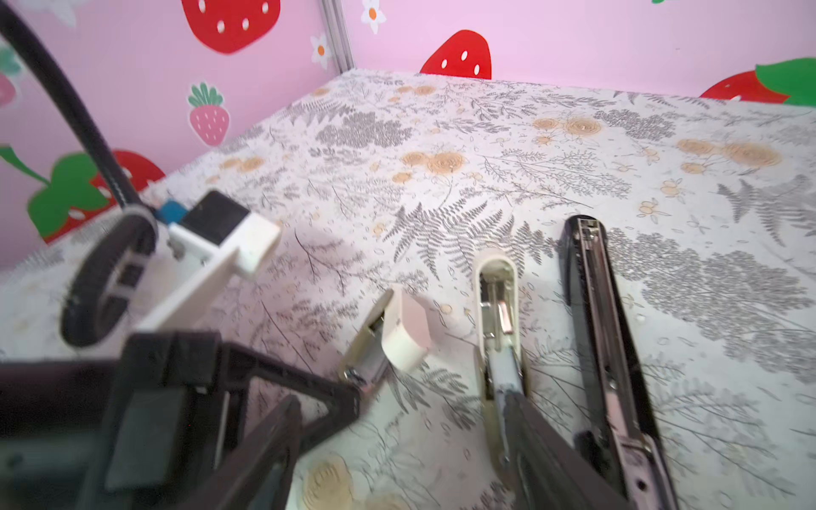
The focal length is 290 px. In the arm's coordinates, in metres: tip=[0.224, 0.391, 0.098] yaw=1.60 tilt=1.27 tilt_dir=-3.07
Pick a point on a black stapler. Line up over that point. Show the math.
Black stapler: pixel (596, 309)
Where the gripper would land: (425, 468)
Gap right in the picture: about 0.109 m
Gap up in the picture: about 0.064 m
Picture right, in the arm's axes = (cos(yaw), sin(yaw)) = (cos(1.60), sin(1.60)) = (-0.029, 1.000)
Picture up, in the arm's axes = (-sin(yaw), cos(yaw)) = (-1.000, -0.029)
Move = gap right * picture right + gap up * picture up = 0.109 * (-0.029, 1.000) + 0.064 * (-1.000, -0.029) = (-0.067, 0.107) m
Target = tip + move = (0.224, 0.391) + (-0.067, 0.107) = (0.157, 0.498) m
Length of the move = sqrt((-0.067)^2 + 0.107^2) = 0.126 m
Already lined up (within 0.02 m)? 0.126 >= 0.02, so no
